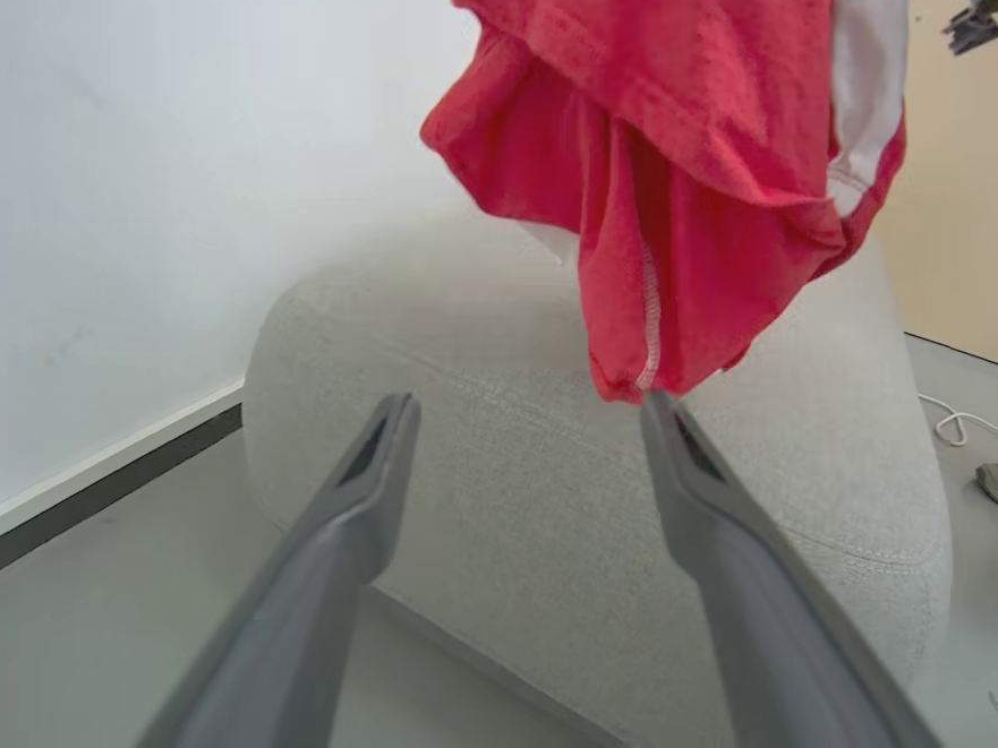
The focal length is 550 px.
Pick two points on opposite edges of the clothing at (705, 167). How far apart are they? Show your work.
True span ≈ 19.5 cm
Opposite edges: (450, 167), (897, 167)
Span in pixels = 897 − 450 = 447 px
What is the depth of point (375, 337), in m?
0.409
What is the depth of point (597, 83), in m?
0.207
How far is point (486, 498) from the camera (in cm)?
37.2
